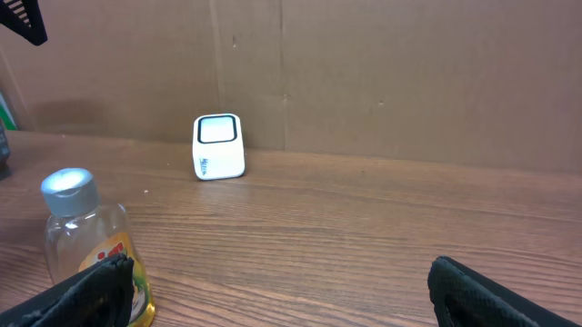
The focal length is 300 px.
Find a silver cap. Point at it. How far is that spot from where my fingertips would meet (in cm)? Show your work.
Where the fingertips would meet: at (287, 270), depth ≈ 9.5 cm
Silver cap: at (69, 191), depth ≈ 20.3 cm
Ahead = object depth − fingertip depth = 20.3 − 9.5 = 10.8 cm
Right of the fingertips ≈ -15.1 cm
Down from the fingertips ≈ -1.5 cm
Total distance = √(ahead² + right² + down²) = √(10.8² + (-15.1)² + (-1.5)²) = 18.6 cm
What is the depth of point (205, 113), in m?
0.672
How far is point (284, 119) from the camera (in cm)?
63.0
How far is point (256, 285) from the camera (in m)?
0.320
